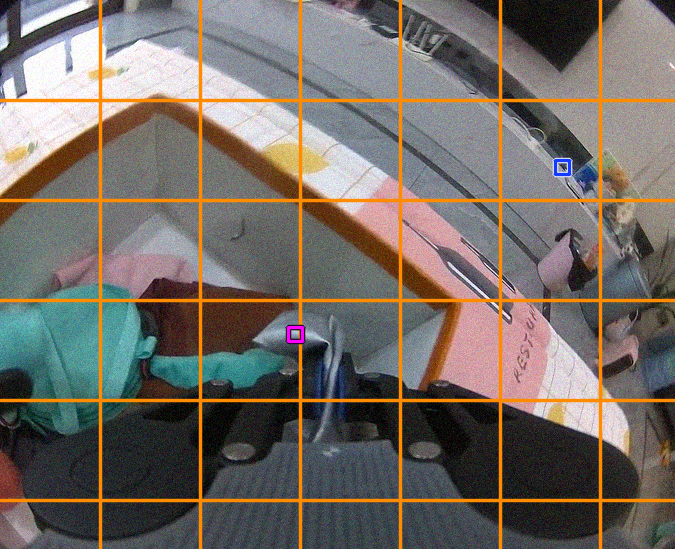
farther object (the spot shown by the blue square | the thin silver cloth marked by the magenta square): the spot shown by the blue square
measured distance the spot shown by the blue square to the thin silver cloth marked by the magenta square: 66 inches
